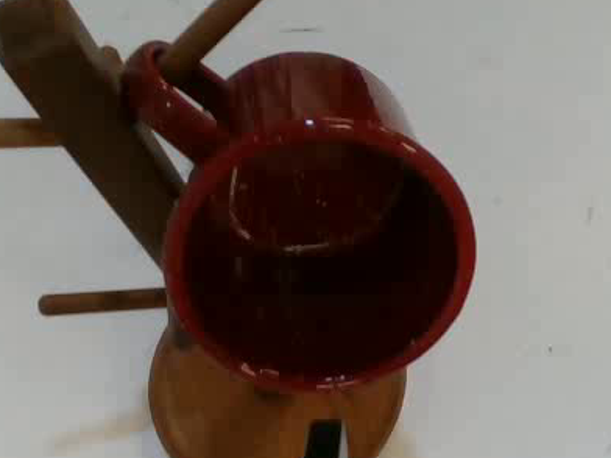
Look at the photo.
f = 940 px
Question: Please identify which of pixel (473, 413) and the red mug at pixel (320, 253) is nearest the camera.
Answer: The red mug at pixel (320, 253).

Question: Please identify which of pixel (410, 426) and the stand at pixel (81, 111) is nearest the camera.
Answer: The stand at pixel (81, 111).

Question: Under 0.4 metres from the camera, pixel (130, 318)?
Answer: No

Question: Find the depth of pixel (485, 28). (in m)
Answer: Estimated at 0.640 metres.

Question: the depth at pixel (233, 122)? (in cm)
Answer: 30.5 centimetres.

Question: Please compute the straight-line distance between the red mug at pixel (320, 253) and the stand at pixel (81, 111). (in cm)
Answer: approx 13.2 centimetres

